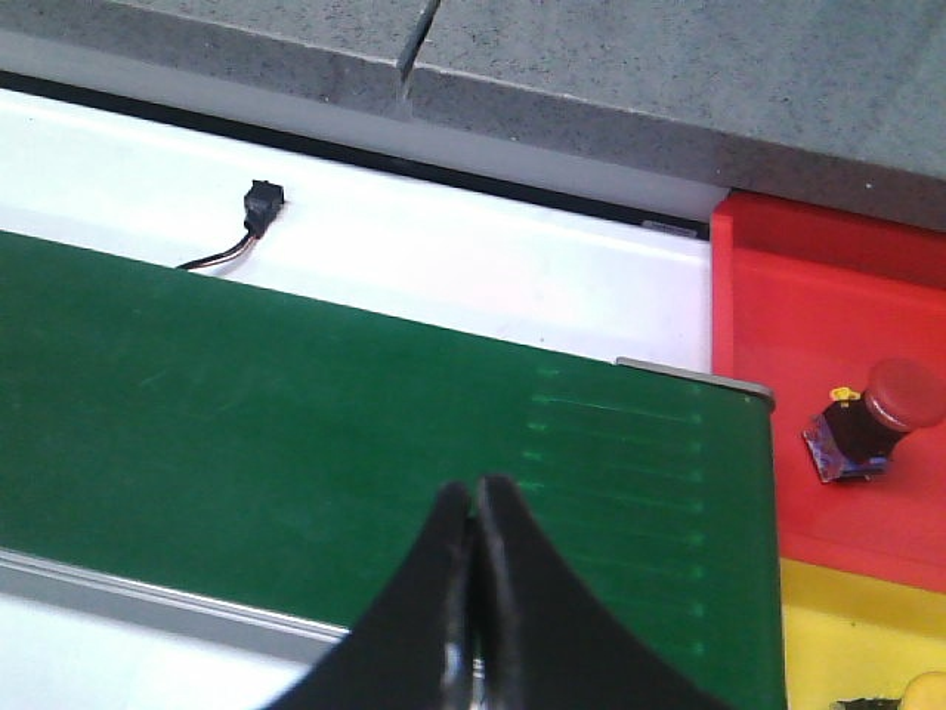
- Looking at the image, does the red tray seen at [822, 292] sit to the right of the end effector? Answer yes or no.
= Yes
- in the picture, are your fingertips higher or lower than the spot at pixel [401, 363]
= Lower
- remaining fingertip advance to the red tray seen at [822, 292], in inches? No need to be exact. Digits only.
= 14
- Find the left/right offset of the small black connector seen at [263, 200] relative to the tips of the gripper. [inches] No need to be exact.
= left 5
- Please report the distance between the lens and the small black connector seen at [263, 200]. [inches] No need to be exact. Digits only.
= 19
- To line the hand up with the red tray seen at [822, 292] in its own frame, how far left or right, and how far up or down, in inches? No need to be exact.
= right 9 / down 3
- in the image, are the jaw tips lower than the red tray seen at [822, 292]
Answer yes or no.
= Yes
